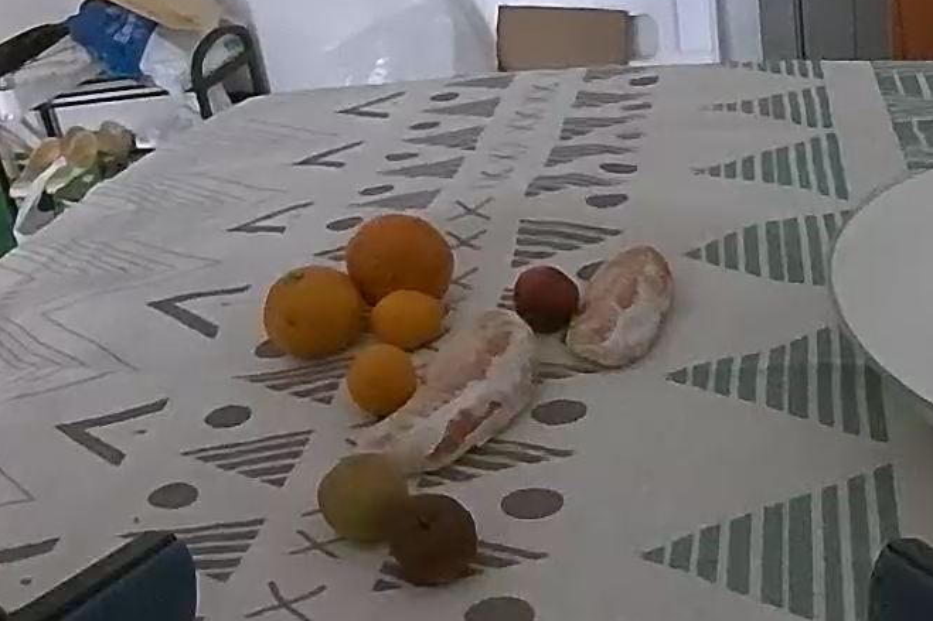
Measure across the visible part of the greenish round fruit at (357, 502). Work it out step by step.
True size ≈ 2.7 cm
Edges: (339, 536), (383, 457)
Apparent size = sqrt((383 - 339)^2 + (536 - 457)^2) = 90 px
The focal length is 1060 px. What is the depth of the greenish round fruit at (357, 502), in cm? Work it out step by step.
Distance = focal length * true size / apparent size = 1060 * 2.7 / 90 = 31.8 cm
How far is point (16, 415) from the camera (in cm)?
40.1
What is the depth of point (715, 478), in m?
0.312
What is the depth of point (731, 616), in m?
0.264
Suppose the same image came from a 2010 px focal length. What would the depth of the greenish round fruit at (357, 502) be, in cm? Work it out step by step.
Distance = focal length * true size / apparent size = 2010 * 2.7 / 90 = 60.3 cm
